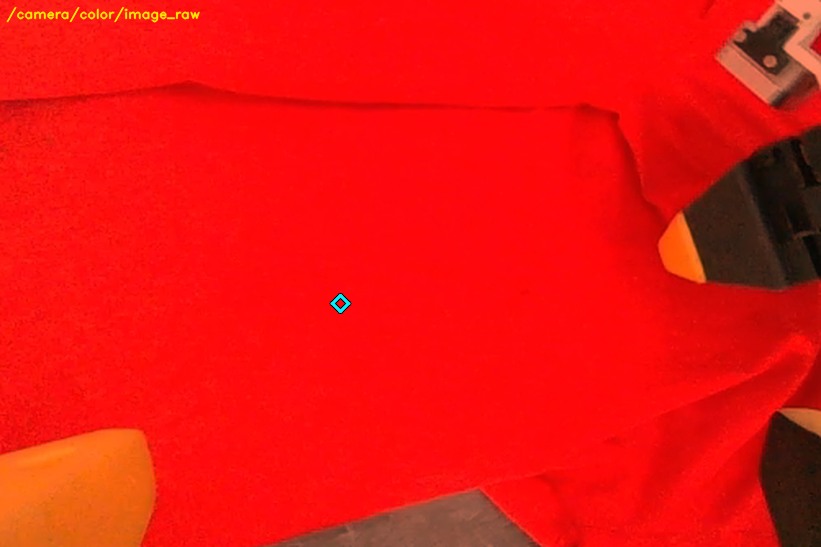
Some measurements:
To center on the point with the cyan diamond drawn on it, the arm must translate left.
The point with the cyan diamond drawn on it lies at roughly 32 cm from the camera.
